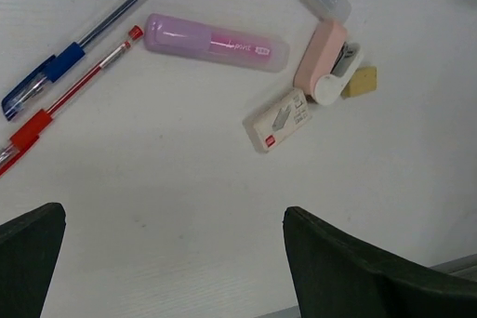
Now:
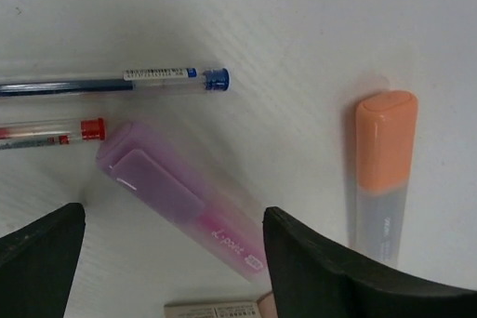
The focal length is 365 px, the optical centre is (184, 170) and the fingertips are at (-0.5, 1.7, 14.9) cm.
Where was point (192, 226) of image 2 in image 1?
[213, 51]
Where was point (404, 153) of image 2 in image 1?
out of view
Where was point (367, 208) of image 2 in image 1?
out of view
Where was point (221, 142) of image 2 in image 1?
out of view
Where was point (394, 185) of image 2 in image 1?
out of view
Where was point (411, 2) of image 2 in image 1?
out of view
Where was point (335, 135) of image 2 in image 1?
out of view
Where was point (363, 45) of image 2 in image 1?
out of view
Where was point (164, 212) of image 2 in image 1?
[195, 55]
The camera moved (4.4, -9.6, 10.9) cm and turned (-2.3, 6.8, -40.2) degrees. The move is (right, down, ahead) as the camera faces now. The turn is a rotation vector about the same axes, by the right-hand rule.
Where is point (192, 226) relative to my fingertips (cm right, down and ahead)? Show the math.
In image 1: (213, 51)
Lens distortion: small
Corrected for the turn = (213, 51) rotated by (2.3, -6.8, 40.2) degrees = (248, 70)
Parallax in y = 70 − 226 = -156 px
Pixels from centre = 70 − 170 = -100 px
Depth = (focal length × move down − pixels from centre × move ahead) / parallax = (365 × (-9.6) − (-100) × 10.9) / (-156) = (-3504 − (-1090)) / (-156) = -2414 / (-156) = 15.5 cm
Right of the camera = (x − centre x) × depth / focal length = (192 − 184) × 15.5 / 365 = 0.3 cm
Down from the camera = (y − centre y) × depth / focal length = (226 − 170) × 15.5 / 365 = 2.4 cm
From the fingertips = (right, down, depth) − fingertips = (0.3, 2.4, 15.5) − (-0.5, 1.7, 14.9) = (0.8, 0.7, 0.6) cm
Between the fingers? yes
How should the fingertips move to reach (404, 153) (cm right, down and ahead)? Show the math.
In image 1: out of view, so can't triangulate
Estimated depth ≈ 15.2 cm
Right of the camera = (x − centre x) × depth / focal length = (404 − 184) × 15.2 / 365 = 9.2 cm
Down from the camera = (y − centre y) × depth / focal length = (153 − 170) × 15.2 / 365 = -0.7 cm
From the fingertips = (right, down, depth) − fingertips = (9.2, -0.7, 15.2) − (-0.5, 1.7, 14.9) = (9.7, -2.4, 0.3) cm
Between the fingers? no
